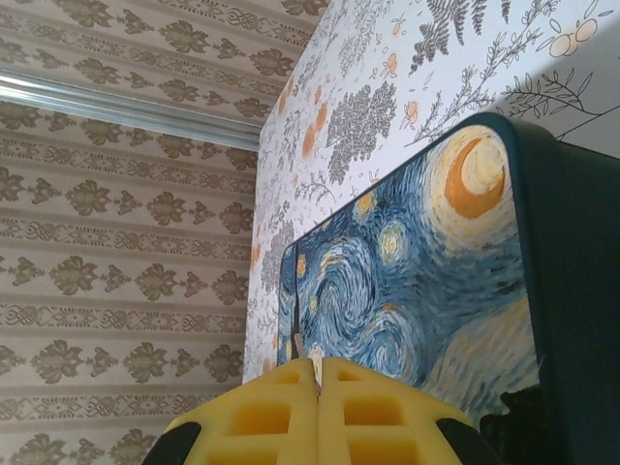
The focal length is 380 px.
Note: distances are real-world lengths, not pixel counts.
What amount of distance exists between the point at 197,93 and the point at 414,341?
707 mm

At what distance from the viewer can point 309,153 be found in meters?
0.45

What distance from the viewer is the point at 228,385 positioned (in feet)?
2.30

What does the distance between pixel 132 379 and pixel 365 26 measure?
64.7cm

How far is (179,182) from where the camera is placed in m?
0.75

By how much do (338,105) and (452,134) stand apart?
298mm

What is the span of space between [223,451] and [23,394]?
0.73 metres

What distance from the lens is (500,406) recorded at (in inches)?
3.07

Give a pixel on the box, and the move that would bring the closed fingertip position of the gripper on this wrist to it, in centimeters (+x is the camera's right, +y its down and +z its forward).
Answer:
[416,291], offset (2.8, -1.9, 1.5)

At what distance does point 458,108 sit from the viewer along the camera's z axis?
212 millimetres

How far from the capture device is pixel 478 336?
0.09 meters

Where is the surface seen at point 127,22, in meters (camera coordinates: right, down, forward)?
(-0.270, -0.305, 0.544)

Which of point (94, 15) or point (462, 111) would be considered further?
point (94, 15)

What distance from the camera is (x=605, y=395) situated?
7.1cm

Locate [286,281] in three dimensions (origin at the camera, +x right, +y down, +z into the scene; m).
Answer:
(-0.016, 0.029, 0.222)

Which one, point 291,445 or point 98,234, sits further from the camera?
point 98,234

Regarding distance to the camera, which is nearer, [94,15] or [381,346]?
[381,346]

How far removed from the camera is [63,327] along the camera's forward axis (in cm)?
62.9
